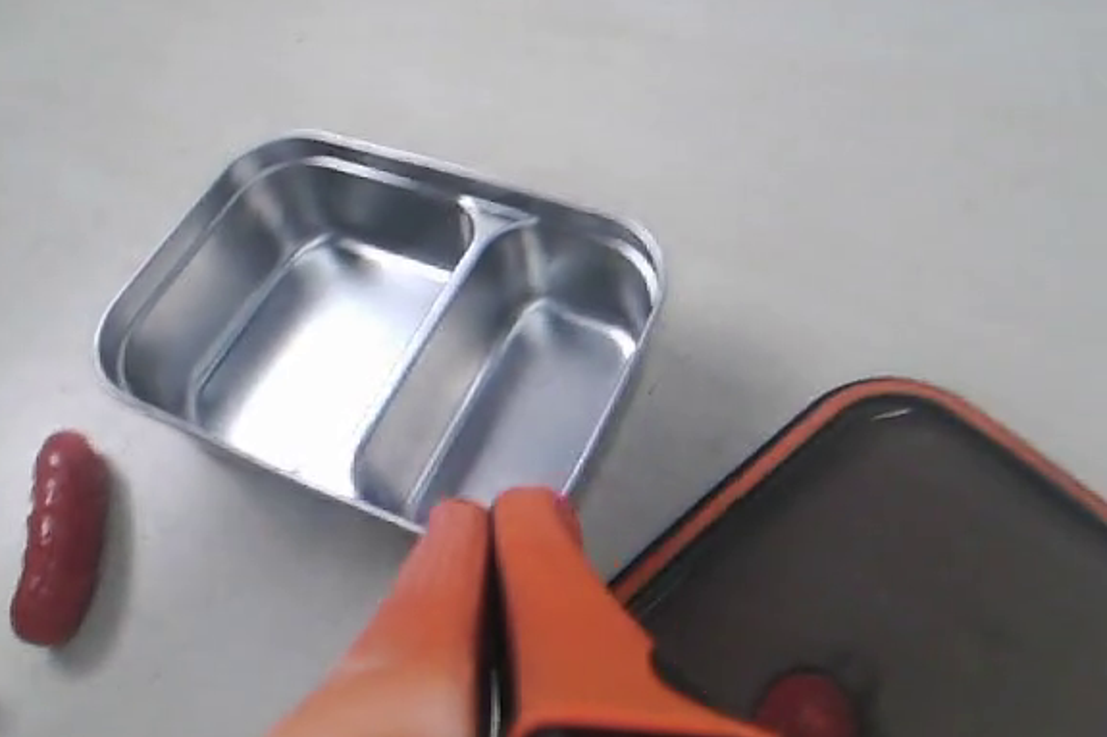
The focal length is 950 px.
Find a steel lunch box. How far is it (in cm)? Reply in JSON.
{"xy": [387, 326], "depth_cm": 45.0}
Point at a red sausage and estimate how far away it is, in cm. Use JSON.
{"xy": [60, 532], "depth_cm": 39.3}
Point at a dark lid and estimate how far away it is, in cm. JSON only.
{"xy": [898, 562], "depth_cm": 34.5}
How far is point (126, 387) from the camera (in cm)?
39.3
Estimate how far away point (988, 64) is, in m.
0.473
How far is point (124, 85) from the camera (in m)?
0.596
